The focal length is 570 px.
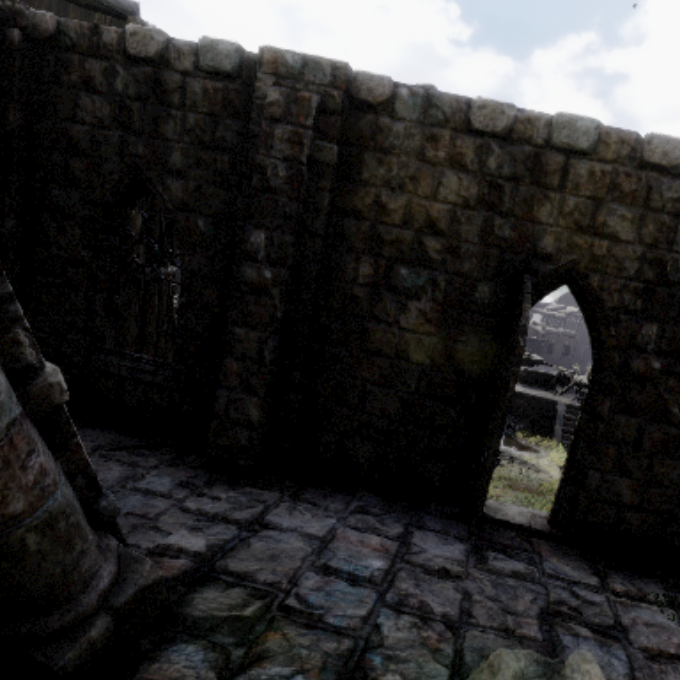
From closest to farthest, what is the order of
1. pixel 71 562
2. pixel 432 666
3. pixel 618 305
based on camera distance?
1. pixel 71 562
2. pixel 432 666
3. pixel 618 305

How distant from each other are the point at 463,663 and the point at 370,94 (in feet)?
24.4

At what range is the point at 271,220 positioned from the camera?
338 inches

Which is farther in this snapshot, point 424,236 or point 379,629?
point 424,236

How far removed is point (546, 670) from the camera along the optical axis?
469cm

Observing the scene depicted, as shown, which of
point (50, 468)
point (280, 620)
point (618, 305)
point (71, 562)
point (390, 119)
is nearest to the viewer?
point (50, 468)

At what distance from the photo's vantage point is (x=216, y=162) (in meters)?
9.39

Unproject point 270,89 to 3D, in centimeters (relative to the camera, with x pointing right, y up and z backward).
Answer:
(-87, 338, -868)

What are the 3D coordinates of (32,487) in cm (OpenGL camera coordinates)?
(-189, -95, -379)

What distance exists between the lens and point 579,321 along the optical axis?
54217 millimetres

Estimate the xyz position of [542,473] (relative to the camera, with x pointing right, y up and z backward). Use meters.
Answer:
(6.66, -4.36, -17.41)

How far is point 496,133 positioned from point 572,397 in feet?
63.0

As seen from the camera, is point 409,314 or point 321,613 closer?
point 321,613

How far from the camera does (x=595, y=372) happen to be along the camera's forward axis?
814 cm

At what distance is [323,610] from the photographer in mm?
5598

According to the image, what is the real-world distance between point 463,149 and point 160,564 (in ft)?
21.7

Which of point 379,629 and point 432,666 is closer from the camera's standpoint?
point 432,666

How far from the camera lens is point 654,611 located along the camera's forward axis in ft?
21.1

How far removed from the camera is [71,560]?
13.8 feet

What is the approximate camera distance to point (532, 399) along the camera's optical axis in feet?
74.2

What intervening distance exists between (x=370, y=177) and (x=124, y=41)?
4.15 meters

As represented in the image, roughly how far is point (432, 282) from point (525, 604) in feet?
15.5

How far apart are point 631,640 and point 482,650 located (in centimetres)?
201
